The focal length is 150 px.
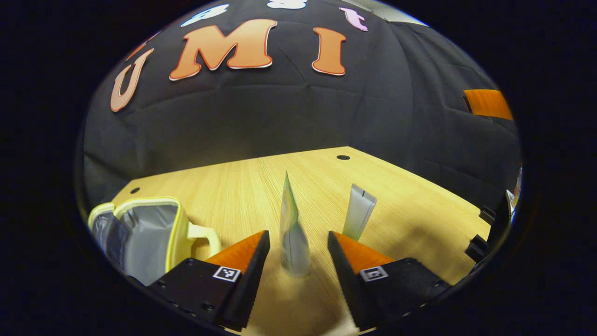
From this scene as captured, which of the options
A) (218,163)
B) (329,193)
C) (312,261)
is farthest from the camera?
(218,163)

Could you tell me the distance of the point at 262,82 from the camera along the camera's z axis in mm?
442

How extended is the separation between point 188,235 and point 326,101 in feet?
2.27

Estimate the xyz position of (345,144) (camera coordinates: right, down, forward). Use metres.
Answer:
(0.255, -0.161, 0.765)

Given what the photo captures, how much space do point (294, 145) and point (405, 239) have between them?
0.56 meters

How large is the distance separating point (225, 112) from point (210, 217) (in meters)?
0.40

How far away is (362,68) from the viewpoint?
53.0 cm

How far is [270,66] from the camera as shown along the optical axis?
1.363 feet

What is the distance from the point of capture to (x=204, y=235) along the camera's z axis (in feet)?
0.57

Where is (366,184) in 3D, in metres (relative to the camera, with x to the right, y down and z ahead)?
(0.197, 0.045, 0.395)

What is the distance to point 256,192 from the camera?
1.190 feet

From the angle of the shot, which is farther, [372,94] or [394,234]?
[372,94]

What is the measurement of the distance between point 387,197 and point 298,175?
0.883ft

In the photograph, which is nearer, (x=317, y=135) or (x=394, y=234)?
(x=394, y=234)

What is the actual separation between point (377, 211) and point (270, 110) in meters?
0.51

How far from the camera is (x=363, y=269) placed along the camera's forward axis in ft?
0.23

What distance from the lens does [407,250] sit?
16.8 centimetres

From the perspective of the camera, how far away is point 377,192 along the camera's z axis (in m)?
0.35

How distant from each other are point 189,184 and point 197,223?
8.69 inches

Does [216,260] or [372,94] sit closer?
[216,260]

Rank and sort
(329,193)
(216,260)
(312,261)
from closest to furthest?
1. (216,260)
2. (312,261)
3. (329,193)

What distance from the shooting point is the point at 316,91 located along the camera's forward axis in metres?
0.54

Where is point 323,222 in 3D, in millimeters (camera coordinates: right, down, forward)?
(49, 112, 265)
